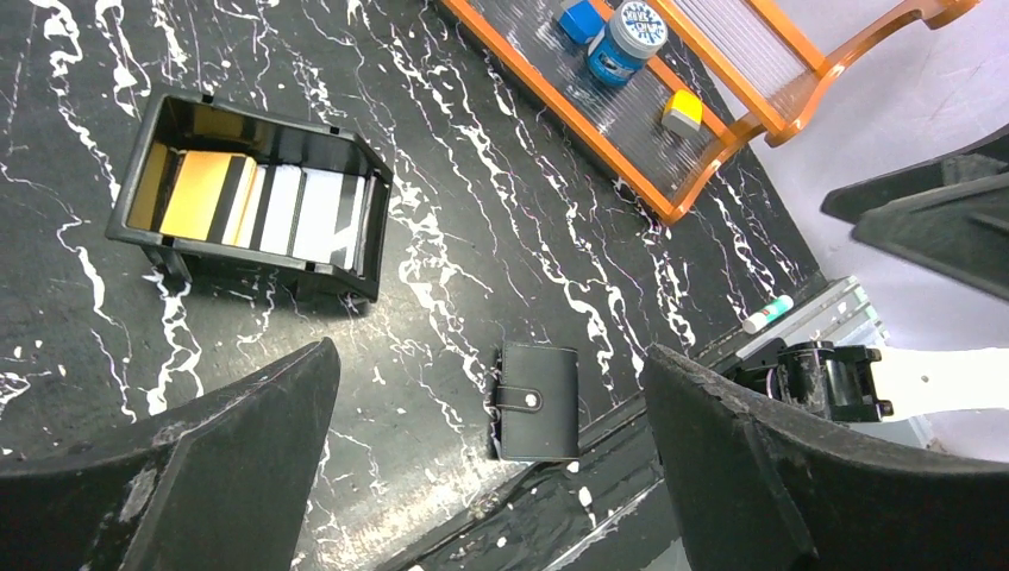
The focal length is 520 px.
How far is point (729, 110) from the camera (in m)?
0.718
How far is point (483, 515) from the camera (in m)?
0.436
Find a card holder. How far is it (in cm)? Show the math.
Position in the image: (537, 389)
Edge pixels: (535, 346), (537, 460)
Span in the image = sqrt((537 - 535)**2 + (460 - 346)**2) = 114 px
Actual span ~ 10.1 cm
Distance = focal length * actual span / span in the image = 520 * 10.1 / 114 = 46.1 cm
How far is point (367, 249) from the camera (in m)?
0.419
